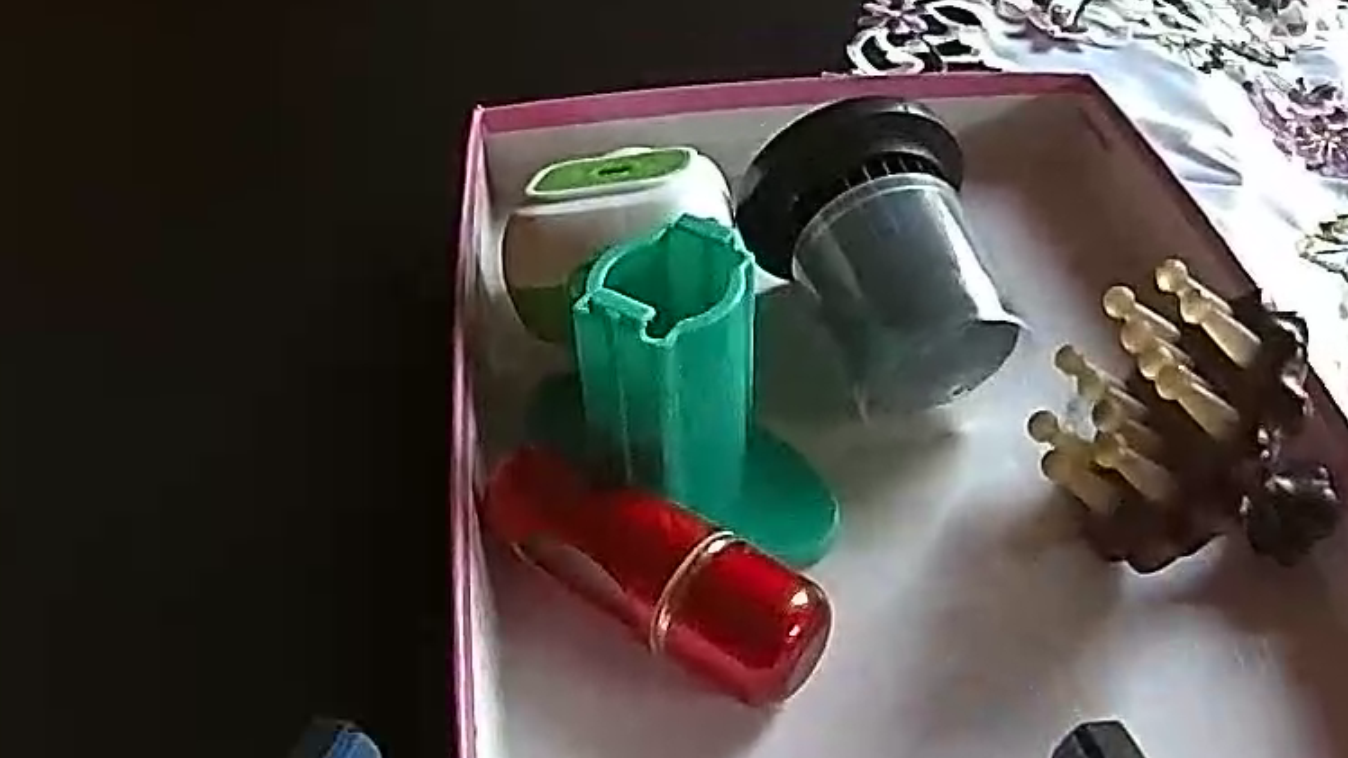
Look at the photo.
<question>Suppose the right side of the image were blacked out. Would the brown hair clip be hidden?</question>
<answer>Yes</answer>
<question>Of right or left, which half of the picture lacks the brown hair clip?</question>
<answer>Left</answer>
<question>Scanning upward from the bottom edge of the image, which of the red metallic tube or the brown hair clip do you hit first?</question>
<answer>The red metallic tube</answer>
